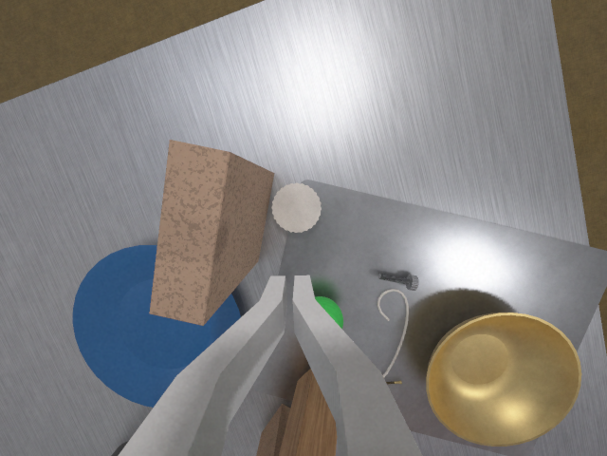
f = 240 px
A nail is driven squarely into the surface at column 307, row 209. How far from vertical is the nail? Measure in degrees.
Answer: 0 deg
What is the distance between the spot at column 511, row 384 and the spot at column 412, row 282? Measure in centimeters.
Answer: 20 cm
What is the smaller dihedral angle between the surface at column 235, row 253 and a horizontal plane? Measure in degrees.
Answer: 90 deg
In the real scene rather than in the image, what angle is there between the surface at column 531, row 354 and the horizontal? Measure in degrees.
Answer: 37 deg
